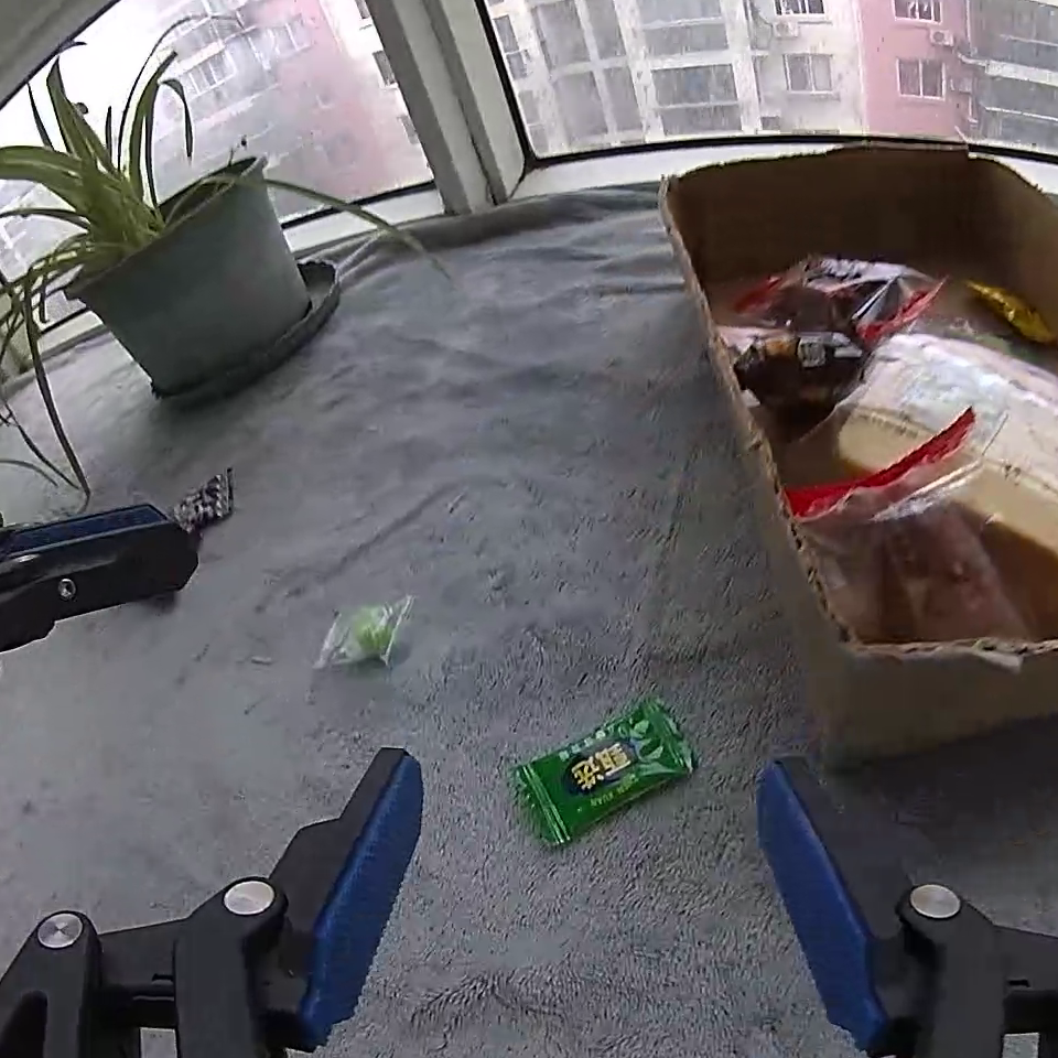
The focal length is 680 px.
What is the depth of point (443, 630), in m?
0.224
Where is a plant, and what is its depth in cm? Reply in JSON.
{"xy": [98, 182], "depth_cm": 26.0}
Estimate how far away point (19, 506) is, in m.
0.392
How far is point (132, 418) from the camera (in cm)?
40.2
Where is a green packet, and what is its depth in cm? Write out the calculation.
Position in the image: (570, 789)
Edges: (529, 811), (679, 728)
Size in pixels = √((679 - 529)² + (811 - 728)²) = 171 px
Physical size ≈ 4.7 cm
Distance from the camera = focal length · physical size / size in pixels = 680 · 4.7 / 171 = 18.7 cm
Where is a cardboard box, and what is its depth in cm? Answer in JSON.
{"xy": [931, 207], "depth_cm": 26.7}
